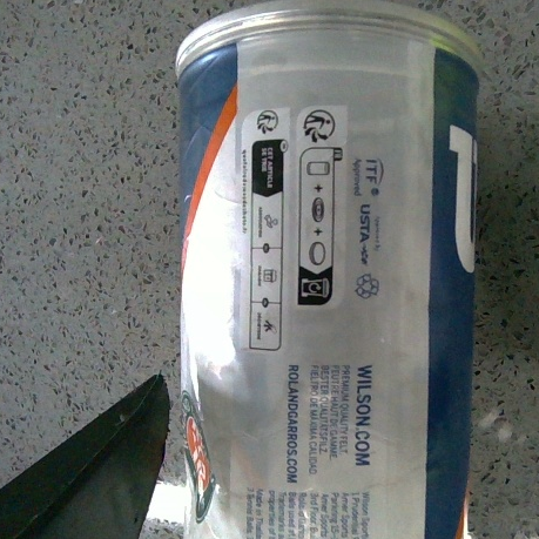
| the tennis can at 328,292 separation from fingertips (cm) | 3 |
